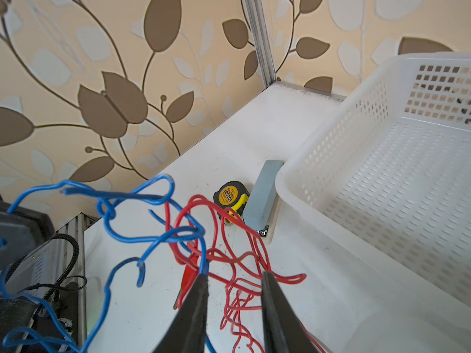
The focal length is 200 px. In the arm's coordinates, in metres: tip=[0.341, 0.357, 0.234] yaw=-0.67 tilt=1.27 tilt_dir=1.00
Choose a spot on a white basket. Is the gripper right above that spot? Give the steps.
White basket: at (396, 178)
Where the gripper would land: (288, 344)
Offset right in the picture ≈ 0.213 m
Offset up in the picture ≈ 0.187 m
Picture right, in the arm's axes = (cos(yaw), sin(yaw)) = (cos(-0.67), sin(-0.67)) = (0.784, -0.621)
Picture up, in the arm's axes = (-sin(yaw), cos(yaw)) = (0.621, 0.784)
Move = offset right · picture right + offset up · picture up = 0.213 · (0.784, -0.621) + 0.187 · (0.621, 0.784) = (0.283, 0.014) m
New position = tip + move = (0.341, 0.357) + (0.283, 0.014) = (0.624, 0.371) m
Length of the move = √(0.283² + 0.014²) = 0.283 m
Lined up (within 0.02 m)? 0.283 ≥ 0.02, so no
